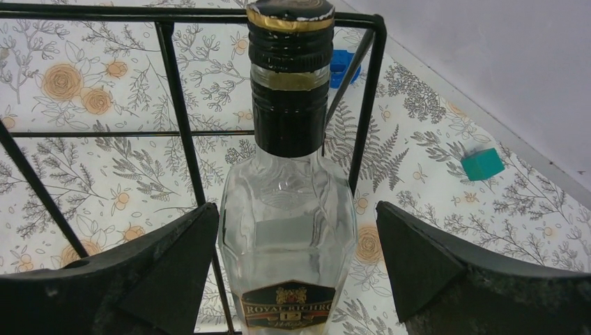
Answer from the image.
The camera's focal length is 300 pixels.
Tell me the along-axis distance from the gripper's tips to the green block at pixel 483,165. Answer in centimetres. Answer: 12.0 cm
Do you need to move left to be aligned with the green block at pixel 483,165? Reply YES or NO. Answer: NO
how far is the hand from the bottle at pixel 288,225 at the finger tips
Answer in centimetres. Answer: 1.9 cm
